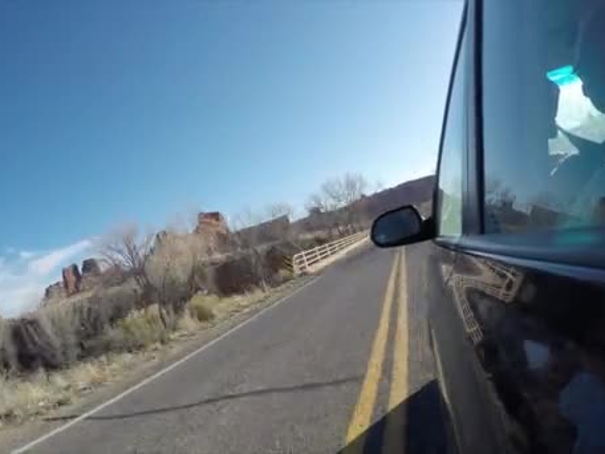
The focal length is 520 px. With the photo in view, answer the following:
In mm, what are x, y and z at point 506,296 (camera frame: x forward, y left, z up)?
(1111, -440, -150)

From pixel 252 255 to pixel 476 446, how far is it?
29.5 meters

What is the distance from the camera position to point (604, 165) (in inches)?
32.9

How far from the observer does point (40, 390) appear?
8815mm

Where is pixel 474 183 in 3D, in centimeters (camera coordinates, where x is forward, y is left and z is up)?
(185, -62, 15)

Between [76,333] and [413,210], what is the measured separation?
19.1 metres

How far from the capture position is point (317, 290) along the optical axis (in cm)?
1473

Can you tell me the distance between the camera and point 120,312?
73.2 ft

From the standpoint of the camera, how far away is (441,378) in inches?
79.3

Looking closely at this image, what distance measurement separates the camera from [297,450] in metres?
3.62

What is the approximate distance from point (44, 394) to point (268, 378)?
4.90 metres

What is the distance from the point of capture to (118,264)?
32051 millimetres

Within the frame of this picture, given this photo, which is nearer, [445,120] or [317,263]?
[445,120]

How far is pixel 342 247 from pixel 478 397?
35.1 meters

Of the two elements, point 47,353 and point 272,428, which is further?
point 47,353

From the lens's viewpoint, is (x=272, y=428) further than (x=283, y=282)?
No

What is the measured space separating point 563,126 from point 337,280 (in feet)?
48.6

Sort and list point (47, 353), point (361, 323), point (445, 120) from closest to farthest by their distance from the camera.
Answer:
point (445, 120) < point (361, 323) < point (47, 353)

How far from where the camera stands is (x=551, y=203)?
1.05m

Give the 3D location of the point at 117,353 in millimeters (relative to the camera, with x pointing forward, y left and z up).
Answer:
(12362, 4361, -2989)

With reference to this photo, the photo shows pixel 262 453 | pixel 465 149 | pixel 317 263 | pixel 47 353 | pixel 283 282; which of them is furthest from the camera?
pixel 317 263

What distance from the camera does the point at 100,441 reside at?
5.13 m

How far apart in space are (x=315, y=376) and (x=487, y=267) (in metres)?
4.26
